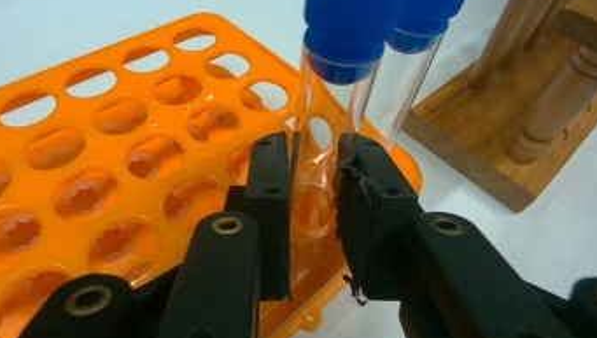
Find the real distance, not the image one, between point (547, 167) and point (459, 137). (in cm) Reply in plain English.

Around 3.9 centimetres.

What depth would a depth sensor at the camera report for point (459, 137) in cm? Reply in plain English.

I'd say 18.2 centimetres.

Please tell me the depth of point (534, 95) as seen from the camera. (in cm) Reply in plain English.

About 20.6 centimetres.

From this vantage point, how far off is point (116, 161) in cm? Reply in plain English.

About 11.5 centimetres from the camera.

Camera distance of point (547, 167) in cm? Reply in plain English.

Approximately 17.6 centimetres.

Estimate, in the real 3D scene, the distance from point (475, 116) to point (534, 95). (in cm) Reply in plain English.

It comes to 4.3 centimetres.

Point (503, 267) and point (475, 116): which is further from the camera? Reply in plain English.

Farther: point (475, 116)

